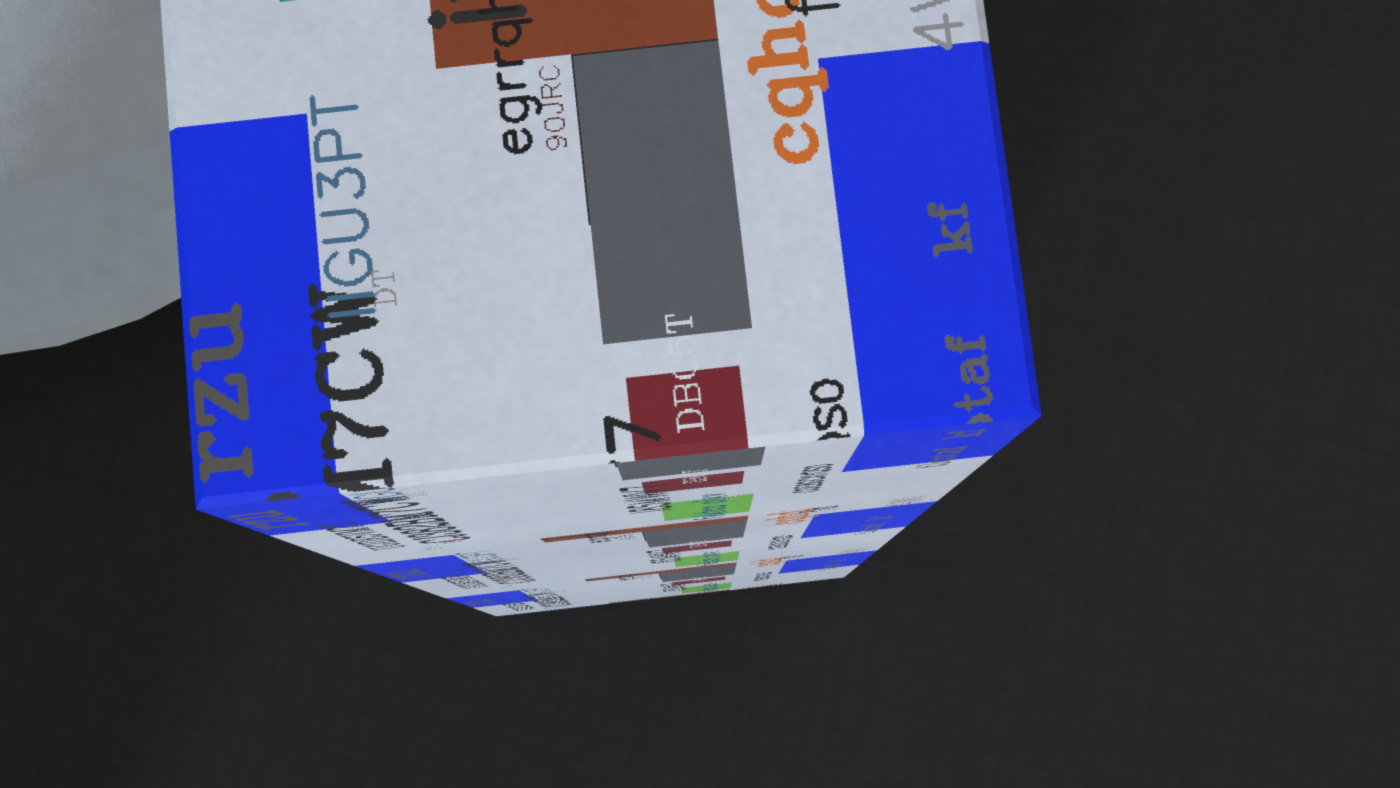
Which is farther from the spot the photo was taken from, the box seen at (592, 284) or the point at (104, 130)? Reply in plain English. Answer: I think the point at (104, 130).
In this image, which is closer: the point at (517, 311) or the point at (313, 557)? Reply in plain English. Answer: The point at (517, 311) sits closer.
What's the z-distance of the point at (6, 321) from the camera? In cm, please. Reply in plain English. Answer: It's 34.9 cm away.
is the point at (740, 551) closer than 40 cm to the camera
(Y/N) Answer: Y.
